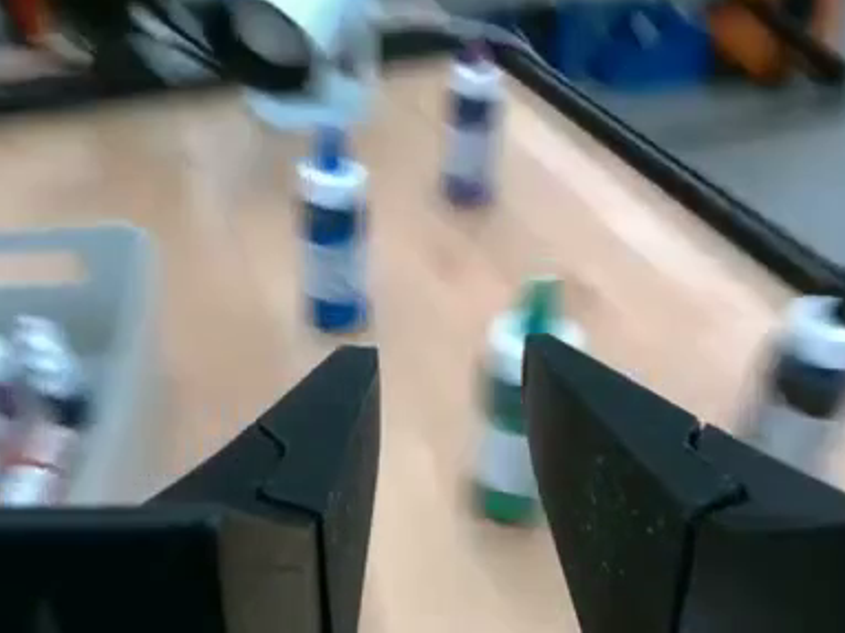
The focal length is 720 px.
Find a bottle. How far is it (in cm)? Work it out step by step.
Location: (332, 173)
Edges: (303, 230), (365, 230)
Size in pixels = 365 - 303 = 62 px
True size ≈ 3.0 cm
Depth = focal length * true size / size in pixels = 720 * 3.0 / 62 = 34.8 cm
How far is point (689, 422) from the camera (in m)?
0.07
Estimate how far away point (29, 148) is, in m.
0.55
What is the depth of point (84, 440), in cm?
32.0
